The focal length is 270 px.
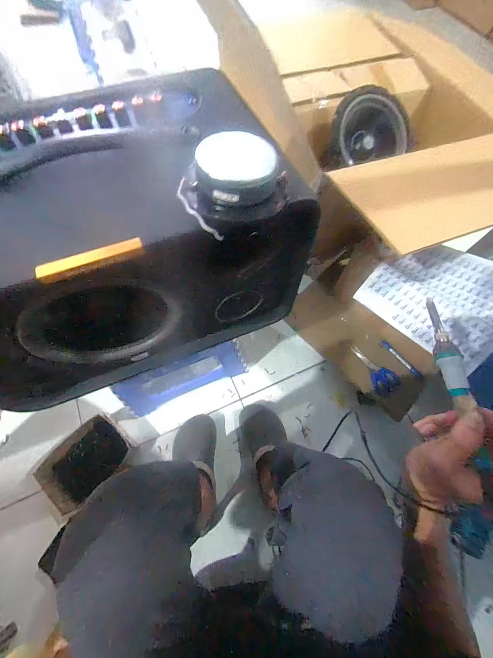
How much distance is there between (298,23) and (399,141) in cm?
84.7

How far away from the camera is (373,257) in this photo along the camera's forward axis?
0.610 meters

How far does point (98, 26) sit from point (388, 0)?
1660 mm

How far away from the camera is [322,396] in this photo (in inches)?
28.76

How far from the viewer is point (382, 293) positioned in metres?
0.552

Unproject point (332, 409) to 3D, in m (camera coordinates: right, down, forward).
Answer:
(0.226, 0.211, 0.713)

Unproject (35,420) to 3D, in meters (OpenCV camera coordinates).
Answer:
(-0.582, 0.253, 0.747)

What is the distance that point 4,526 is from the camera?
57.1 cm

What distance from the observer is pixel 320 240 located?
0.702 metres

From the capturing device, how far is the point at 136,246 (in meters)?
0.223

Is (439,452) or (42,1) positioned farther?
(42,1)

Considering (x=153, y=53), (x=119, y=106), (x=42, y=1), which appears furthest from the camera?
(x=42, y=1)

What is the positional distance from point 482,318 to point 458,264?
0.132 meters

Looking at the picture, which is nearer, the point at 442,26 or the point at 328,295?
the point at 328,295

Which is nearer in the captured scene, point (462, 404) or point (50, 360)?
point (462, 404)

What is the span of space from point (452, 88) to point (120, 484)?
1.188 m

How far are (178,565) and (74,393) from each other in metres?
0.454

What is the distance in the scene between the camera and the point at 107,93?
0.333 m

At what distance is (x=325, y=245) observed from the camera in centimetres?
70.0

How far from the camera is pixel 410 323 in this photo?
0.532m

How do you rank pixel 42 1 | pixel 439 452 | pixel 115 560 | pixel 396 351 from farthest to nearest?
pixel 42 1 > pixel 396 351 > pixel 115 560 > pixel 439 452

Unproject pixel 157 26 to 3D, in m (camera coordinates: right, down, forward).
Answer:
(-0.379, -1.290, 1.154)

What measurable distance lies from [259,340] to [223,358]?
0.197m
